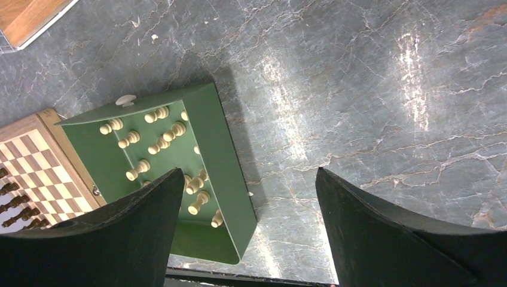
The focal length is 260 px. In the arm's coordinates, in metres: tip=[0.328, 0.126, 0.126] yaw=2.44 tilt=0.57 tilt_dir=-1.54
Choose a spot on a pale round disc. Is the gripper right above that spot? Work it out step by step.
Pale round disc: at (124, 101)
Going straight down, the gripper lands at: (297, 111)
Gap right in the picture ≈ -0.170 m
Gap up in the picture ≈ 0.003 m
Picture right, in the arm's axes = (cos(yaw), sin(yaw)) = (cos(2.44), sin(2.44)) = (-0.764, 0.645)
Picture up, in the arm's axes = (-sin(yaw), cos(yaw)) = (-0.645, -0.764)
Move = gap right · picture right + gap up · picture up = -0.170 · (-0.764, 0.645) + 0.003 · (-0.645, -0.764) = (0.128, -0.112) m
Target = tip + move = (0.328, 0.126) + (0.128, -0.112) = (0.456, 0.014) m
Distance to move = √(0.128² + (-0.112)²) = 0.170 m
Lined up (within 0.02 m)? 0.170 ≥ 0.02, so no
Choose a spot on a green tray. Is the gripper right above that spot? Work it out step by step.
Green tray: at (201, 241)
Going straight down, the gripper lands at: (297, 111)
Gap right in the picture ≈ -0.106 m
Gap up in the picture ≈ -0.185 m
Picture right, in the arm's axes = (cos(yaw), sin(yaw)) = (cos(2.44), sin(2.44)) = (-0.764, 0.645)
Picture up, in the arm's axes = (-sin(yaw), cos(yaw)) = (-0.645, -0.764)
Move = gap right · picture right + gap up · picture up = -0.106 · (-0.764, 0.645) + (-0.185) · (-0.645, -0.764) = (0.200, 0.073) m
Target = tip + move = (0.328, 0.126) + (0.200, 0.073) = (0.528, 0.199) m
Distance to move = √(0.200² + 0.073²) = 0.213 m
Lined up (within 0.02 m)? 0.213 ≥ 0.02, so no
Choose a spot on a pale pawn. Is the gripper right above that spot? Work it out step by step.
Pale pawn: at (203, 197)
Going straight down, the gripper lands at: (297, 111)
Gap right in the picture ≈ -0.113 m
Gap up in the picture ≈ -0.131 m
Picture right, in the arm's axes = (cos(yaw), sin(yaw)) = (cos(2.44), sin(2.44)) = (-0.764, 0.645)
Picture up, in the arm's axes = (-sin(yaw), cos(yaw)) = (-0.645, -0.764)
Move = gap right · picture right + gap up · picture up = -0.113 · (-0.764, 0.645) + (-0.131) · (-0.645, -0.764) = (0.171, 0.027) m
Target = tip + move = (0.328, 0.126) + (0.171, 0.027) = (0.499, 0.153) m
Distance to move = √(0.171² + 0.027²) = 0.173 m
Lined up (within 0.02 m)? 0.173 ≥ 0.02, so no
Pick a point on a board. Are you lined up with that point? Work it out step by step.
Board: at (39, 159)
Going straight down, the gripper lands at: (297, 111)
Gap right in the picture ≈ -0.416 m
Gap up in the picture ≈ -0.130 m
Picture right, in the arm's axes = (cos(yaw), sin(yaw)) = (cos(2.44), sin(2.44)) = (-0.764, 0.645)
Picture up, in the arm's axes = (-sin(yaw), cos(yaw)) = (-0.645, -0.764)
Move = gap right · picture right + gap up · picture up = -0.416 · (-0.764, 0.645) + (-0.130) · (-0.645, -0.764) = (0.402, -0.169) m
Target = tip + move = (0.328, 0.126) + (0.402, -0.169) = (0.730, -0.043) m
Distance to move = √(0.402² + (-0.169)²) = 0.436 m
Lined up (within 0.02 m)? 0.436 ≥ 0.02, so no
